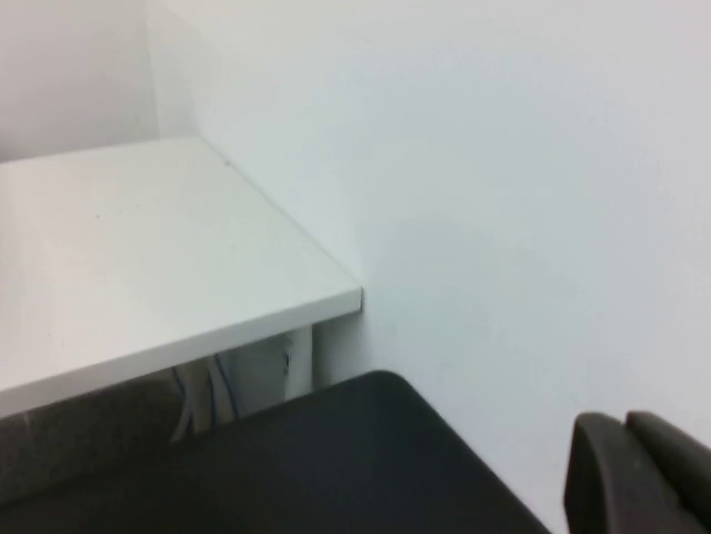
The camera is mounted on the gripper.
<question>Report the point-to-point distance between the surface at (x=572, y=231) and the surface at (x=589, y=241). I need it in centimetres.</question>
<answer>~1.5 cm</answer>
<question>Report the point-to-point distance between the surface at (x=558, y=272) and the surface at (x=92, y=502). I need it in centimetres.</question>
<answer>~45.6 cm</answer>
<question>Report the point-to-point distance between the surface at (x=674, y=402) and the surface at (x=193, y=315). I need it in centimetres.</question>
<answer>~52.5 cm</answer>
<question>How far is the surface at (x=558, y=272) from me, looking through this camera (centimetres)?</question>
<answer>~48.8 cm</answer>
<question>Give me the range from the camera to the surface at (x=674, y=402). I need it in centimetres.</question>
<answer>~42.6 cm</answer>
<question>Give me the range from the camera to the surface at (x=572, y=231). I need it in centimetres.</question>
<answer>~46.7 cm</answer>
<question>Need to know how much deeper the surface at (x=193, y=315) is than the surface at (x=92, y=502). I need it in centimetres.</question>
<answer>~16.5 cm</answer>
